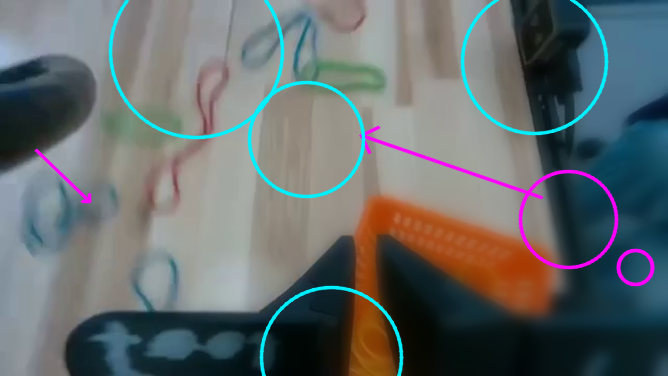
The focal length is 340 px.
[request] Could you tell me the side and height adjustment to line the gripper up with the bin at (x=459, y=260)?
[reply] right: 7.6 centimeters; down: 7.1 centimeters
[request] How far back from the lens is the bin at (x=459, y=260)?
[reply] 23.7 centimeters
